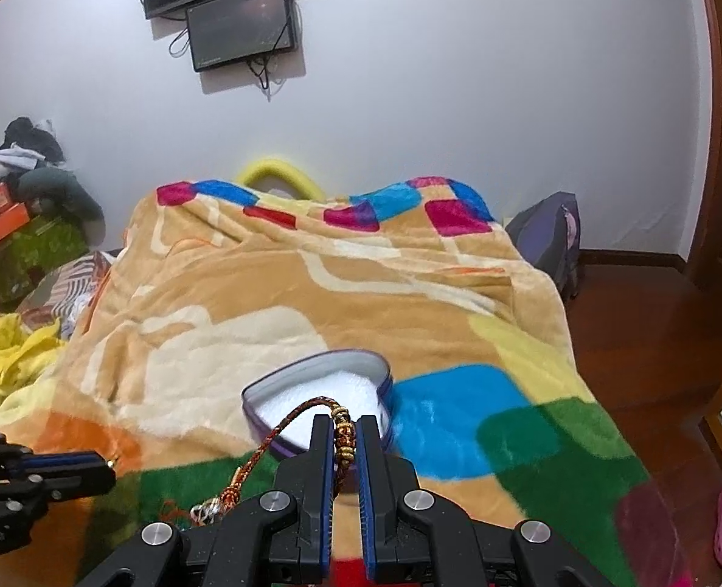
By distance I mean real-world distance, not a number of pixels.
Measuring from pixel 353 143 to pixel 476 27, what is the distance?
68.6 cm

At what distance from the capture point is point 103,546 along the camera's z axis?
142mm

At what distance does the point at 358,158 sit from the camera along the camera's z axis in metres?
1.406

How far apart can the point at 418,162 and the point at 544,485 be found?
1378 millimetres

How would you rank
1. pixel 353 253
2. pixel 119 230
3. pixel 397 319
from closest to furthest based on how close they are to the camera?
pixel 397 319 → pixel 353 253 → pixel 119 230

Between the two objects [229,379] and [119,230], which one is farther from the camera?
[119,230]

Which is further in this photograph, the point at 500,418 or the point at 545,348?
the point at 545,348

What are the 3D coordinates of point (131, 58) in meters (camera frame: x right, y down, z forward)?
(-0.934, -1.040, 1.138)

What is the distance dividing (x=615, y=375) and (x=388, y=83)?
1.279 meters

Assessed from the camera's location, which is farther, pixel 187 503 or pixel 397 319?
pixel 397 319

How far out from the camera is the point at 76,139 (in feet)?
4.270

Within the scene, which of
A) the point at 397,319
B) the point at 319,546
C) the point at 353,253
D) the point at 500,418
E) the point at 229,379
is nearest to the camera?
the point at 319,546

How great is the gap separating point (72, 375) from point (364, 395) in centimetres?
30.1

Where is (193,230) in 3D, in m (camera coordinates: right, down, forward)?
(-0.311, -0.125, 0.649)

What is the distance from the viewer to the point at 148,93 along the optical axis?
1238 mm

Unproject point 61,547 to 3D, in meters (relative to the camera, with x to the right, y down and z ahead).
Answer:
(-0.174, 0.143, 0.127)

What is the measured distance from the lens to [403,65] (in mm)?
1205

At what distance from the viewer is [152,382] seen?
0.950 ft

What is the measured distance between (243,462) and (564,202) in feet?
4.575

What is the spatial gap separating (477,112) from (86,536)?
60.78 inches

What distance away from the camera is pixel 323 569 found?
61 mm

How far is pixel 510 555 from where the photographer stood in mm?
60

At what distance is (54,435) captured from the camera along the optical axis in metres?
0.201
